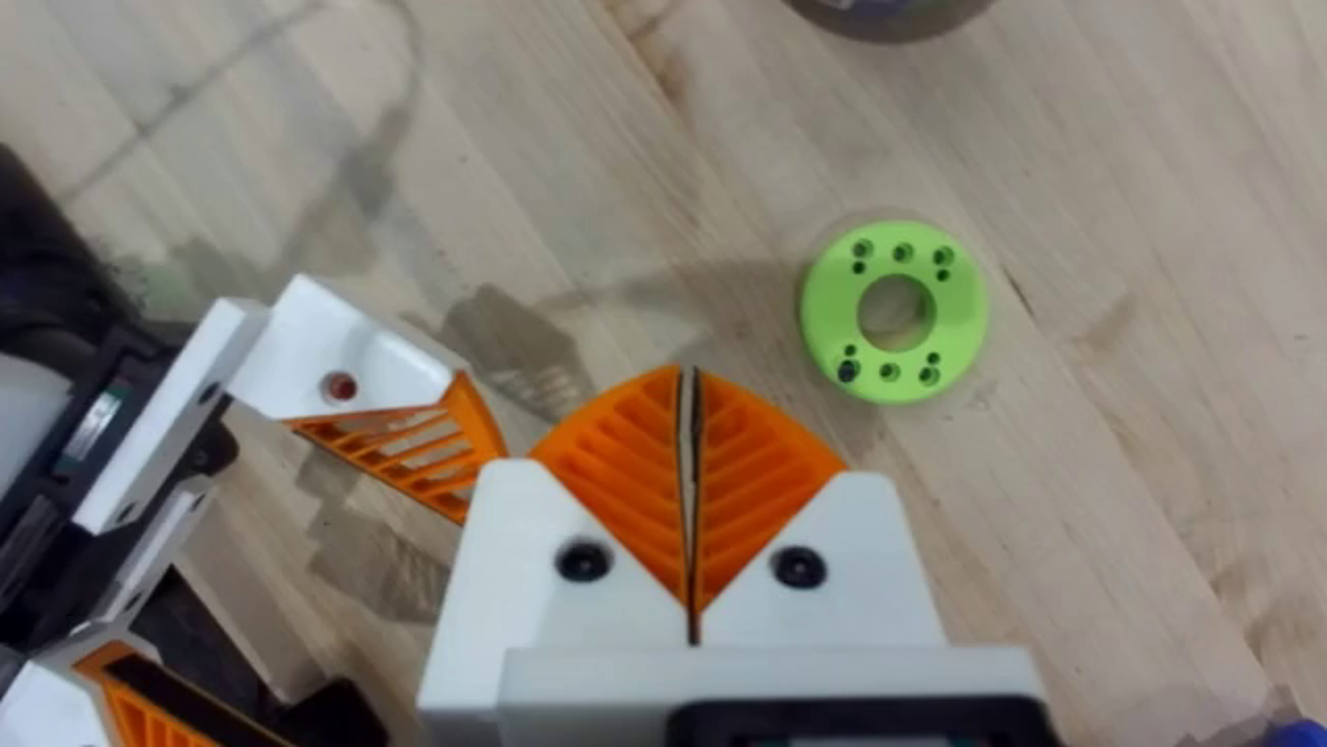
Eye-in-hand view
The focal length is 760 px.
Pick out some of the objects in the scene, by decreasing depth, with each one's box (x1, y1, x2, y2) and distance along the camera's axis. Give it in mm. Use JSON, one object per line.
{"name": "green plastic ring", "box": [800, 222, 989, 405], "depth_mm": 363}
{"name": "dark round object", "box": [556, 540, 612, 583], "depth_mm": 97}
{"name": "dark round object", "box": [771, 546, 827, 589], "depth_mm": 96}

